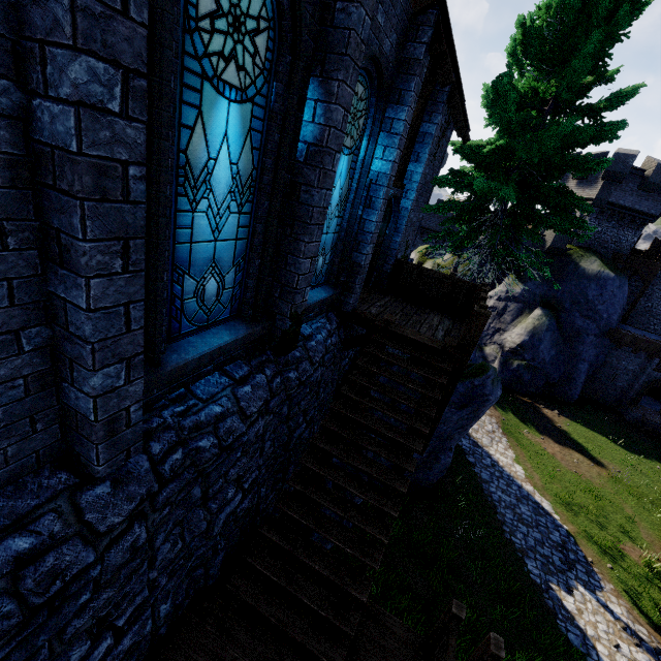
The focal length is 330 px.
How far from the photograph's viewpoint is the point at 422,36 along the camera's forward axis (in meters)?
5.91

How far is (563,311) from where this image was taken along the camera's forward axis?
2527cm

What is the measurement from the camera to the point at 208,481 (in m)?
4.20

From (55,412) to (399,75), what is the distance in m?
7.42

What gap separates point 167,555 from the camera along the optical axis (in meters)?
3.91

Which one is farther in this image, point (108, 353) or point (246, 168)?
point (246, 168)

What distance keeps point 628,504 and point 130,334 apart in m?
23.2

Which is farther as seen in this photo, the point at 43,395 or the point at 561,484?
the point at 561,484

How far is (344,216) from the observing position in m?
6.80

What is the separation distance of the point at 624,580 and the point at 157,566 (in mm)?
17174

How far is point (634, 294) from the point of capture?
29.0 m

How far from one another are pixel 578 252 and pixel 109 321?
3254cm

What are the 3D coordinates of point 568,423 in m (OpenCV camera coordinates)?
(15.73, 6.18, 21.84)

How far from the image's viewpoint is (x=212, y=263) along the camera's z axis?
3855mm

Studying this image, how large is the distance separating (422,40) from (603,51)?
688cm

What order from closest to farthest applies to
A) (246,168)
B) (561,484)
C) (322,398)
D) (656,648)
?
1. (246,168)
2. (322,398)
3. (656,648)
4. (561,484)

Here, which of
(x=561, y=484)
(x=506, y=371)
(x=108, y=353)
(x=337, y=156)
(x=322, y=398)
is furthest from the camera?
(x=506, y=371)

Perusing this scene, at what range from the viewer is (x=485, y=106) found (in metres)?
14.5

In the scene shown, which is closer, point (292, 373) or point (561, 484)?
point (292, 373)

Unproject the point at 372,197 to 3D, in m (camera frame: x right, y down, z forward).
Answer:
(0.89, -2.84, 7.07)

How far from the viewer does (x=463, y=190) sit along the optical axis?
12.0 meters

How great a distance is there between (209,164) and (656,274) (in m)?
34.4

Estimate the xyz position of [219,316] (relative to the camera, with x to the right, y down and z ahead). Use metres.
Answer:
(-1.46, -0.18, 4.35)
